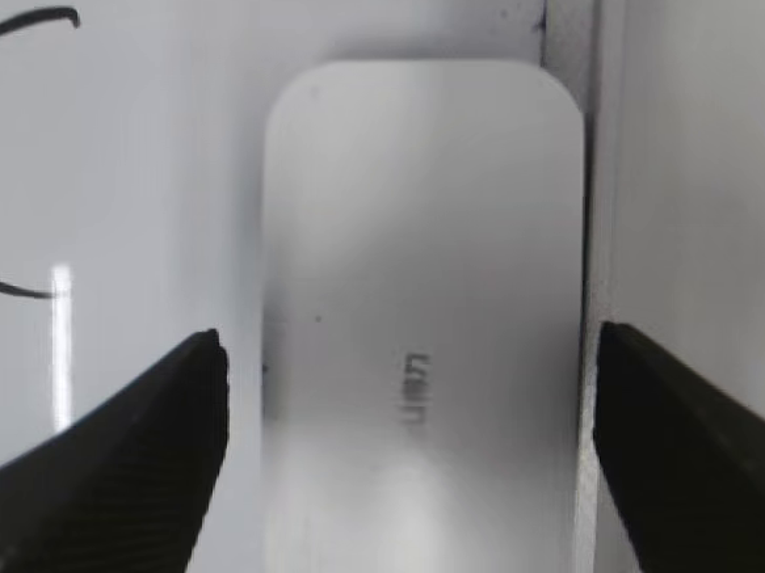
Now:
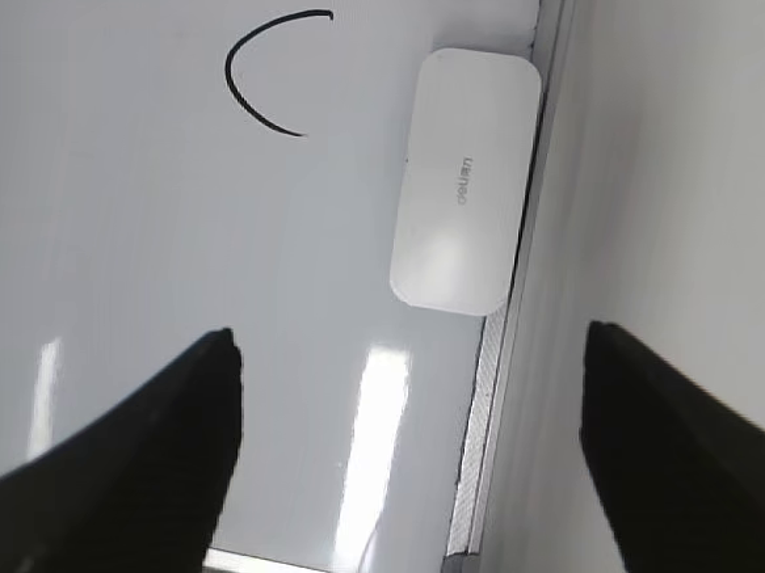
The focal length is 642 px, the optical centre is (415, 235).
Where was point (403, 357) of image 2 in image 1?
out of view
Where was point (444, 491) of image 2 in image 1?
out of view
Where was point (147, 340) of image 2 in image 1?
out of view
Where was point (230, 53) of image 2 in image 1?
out of view
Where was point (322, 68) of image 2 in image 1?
[70, 141]
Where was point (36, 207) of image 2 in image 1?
out of view
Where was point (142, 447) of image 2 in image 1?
on the gripper
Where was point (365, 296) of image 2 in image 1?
out of view
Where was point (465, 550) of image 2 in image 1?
out of view
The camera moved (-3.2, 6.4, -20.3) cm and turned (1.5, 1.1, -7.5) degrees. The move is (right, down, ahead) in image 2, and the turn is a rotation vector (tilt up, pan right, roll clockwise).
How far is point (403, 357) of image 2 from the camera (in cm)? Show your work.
In image 1: out of view, so can't triangulate
Depth by eye ≈ 35.7 cm
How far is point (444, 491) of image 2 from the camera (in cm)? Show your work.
In image 1: out of view, so can't triangulate
Depth by eye ≈ 35.5 cm
